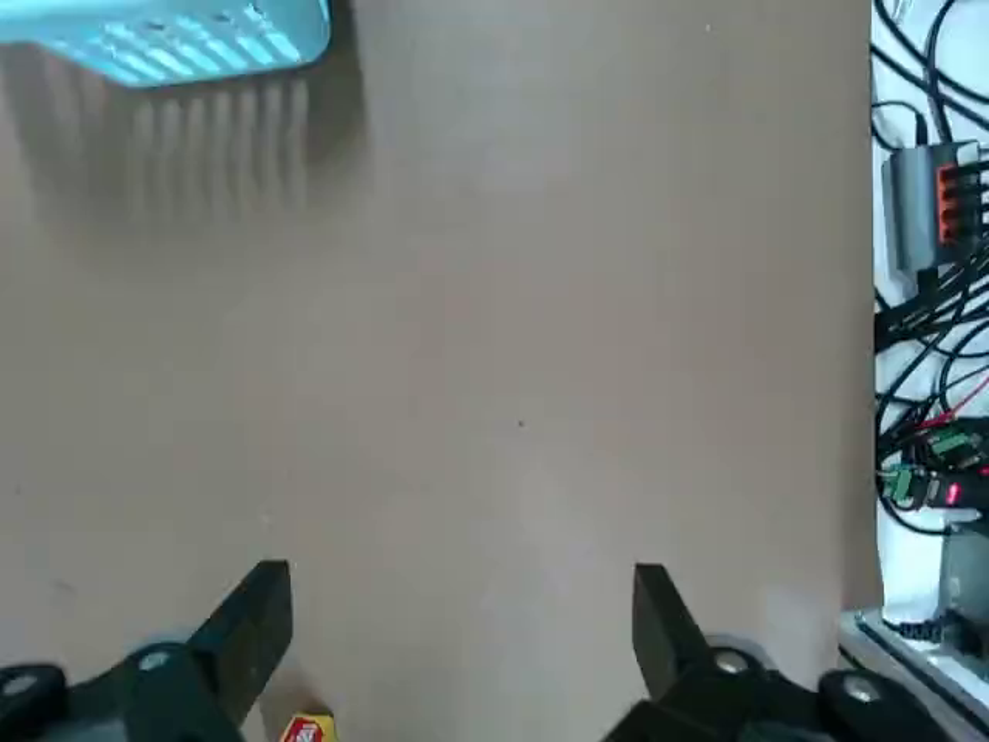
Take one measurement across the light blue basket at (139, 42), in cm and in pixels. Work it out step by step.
Real size ≈ 17.2 cm
Edges: (40, 43), (326, 43)
Size in the image = 326 - 40 = 286 px
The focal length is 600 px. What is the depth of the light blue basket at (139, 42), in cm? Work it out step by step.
Depth = focal length * real size / size in the image = 600 * 17.2 / 286 = 36.1 cm
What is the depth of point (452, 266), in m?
0.469
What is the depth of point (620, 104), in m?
0.459
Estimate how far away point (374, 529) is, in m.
0.493
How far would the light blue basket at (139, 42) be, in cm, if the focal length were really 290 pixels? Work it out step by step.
Depth = focal length * real size / size in the image = 290 * 17.2 / 286 = 17.4 cm
